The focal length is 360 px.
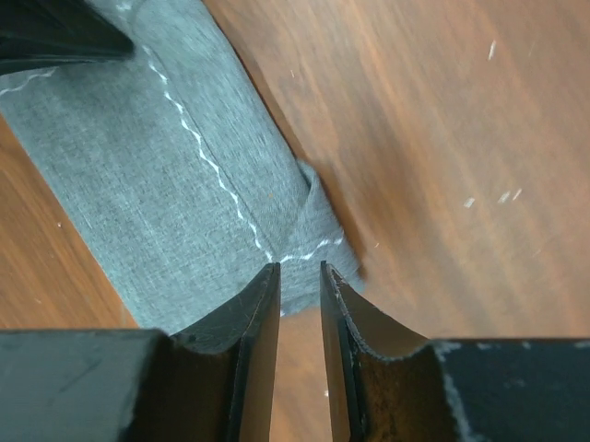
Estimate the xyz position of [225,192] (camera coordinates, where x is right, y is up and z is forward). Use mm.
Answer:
(-53, 23, 249)

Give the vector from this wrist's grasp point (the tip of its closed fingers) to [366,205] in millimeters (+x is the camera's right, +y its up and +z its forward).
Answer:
(42, 31, 83)

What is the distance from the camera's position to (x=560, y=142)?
19.9 cm

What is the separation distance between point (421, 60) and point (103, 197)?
0.236 m

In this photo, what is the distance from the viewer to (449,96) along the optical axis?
0.683ft

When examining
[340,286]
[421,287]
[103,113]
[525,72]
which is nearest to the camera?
[340,286]

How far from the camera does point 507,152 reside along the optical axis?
0.207 m

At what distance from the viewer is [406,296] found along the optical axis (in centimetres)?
23.8

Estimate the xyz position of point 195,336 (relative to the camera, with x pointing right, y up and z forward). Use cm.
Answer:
(-2.2, -2.3, 7.6)

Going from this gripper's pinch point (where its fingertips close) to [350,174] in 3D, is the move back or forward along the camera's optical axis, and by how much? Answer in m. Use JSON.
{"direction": "forward", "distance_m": 0.081}

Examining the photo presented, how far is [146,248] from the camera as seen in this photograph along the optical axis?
0.875ft

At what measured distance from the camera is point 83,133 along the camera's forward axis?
262 mm

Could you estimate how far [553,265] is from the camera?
213 mm

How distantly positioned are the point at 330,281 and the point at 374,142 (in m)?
0.129

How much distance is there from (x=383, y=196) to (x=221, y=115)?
118 millimetres

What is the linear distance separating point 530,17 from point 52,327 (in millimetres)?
420

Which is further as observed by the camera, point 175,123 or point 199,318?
point 199,318

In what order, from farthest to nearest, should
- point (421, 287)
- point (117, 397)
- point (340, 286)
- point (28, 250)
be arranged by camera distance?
point (28, 250) > point (421, 287) > point (340, 286) > point (117, 397)

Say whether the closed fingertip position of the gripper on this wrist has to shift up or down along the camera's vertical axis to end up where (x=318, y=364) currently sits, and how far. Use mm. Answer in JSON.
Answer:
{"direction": "down", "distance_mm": 82}

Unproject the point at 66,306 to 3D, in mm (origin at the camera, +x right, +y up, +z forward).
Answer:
(-204, -69, 311)

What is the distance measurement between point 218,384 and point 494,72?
219 mm

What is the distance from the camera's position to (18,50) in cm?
18.7

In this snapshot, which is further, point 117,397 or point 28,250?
point 28,250

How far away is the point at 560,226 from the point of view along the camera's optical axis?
208 mm

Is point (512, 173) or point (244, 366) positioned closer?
point (244, 366)

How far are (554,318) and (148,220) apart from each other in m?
0.277

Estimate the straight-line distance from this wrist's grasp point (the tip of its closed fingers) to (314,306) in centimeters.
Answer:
10.8
